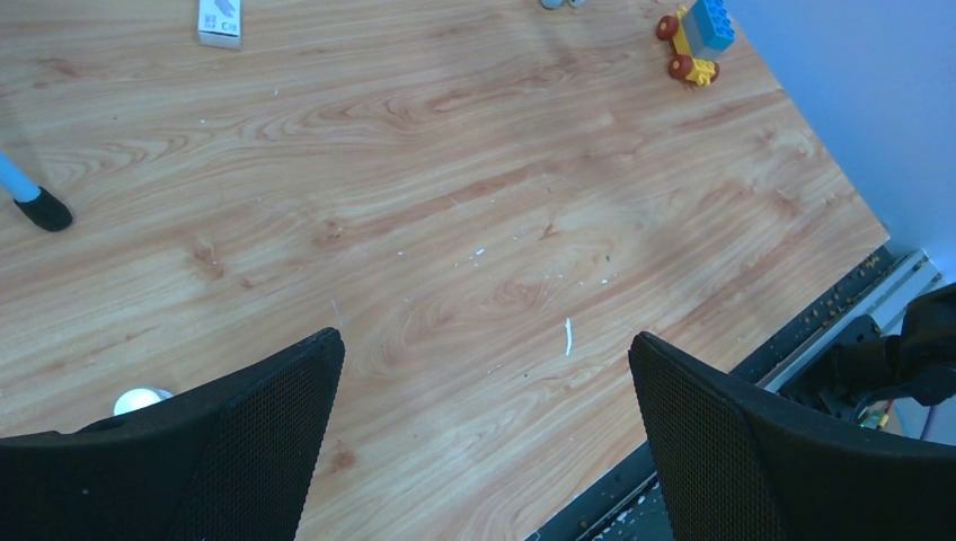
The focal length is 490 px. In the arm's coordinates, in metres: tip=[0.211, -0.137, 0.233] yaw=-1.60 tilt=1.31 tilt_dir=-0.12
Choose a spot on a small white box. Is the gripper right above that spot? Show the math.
Small white box: pixel (210, 25)
Where the gripper would land: (376, 423)
Error right in the picture ≈ -0.173 m
Error up in the picture ≈ 0.298 m
Picture right, in the arm's axes = (cos(yaw), sin(yaw)) = (cos(-1.60), sin(-1.60)) = (-0.029, -1.000)
Picture up, in the arm's axes = (-sin(yaw), cos(yaw)) = (1.000, -0.029)
Move = error right × picture right + error up × picture up = -0.173 × (-0.029, -1.000) + 0.298 × (1.000, -0.029) = (0.303, 0.164) m
Goal = tip + move = (0.211, -0.137) + (0.303, 0.164) = (0.514, 0.027) m
Length of the move = √(0.303² + 0.164²) = 0.345 m
Lined up (within 0.02 m)? 0.345 ≥ 0.02, so no
